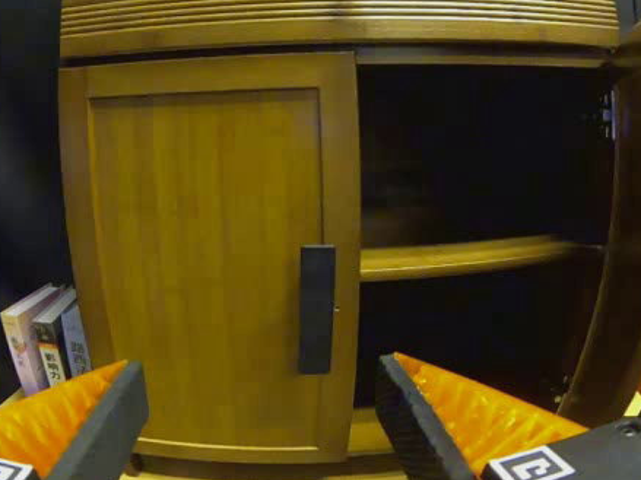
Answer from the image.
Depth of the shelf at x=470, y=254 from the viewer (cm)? 46.7 cm
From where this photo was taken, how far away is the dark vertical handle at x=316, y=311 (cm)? 41.0 cm
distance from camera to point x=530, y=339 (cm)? 62.5 cm
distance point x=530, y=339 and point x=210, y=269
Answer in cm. 47.3 cm
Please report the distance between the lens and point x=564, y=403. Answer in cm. 47.9 cm
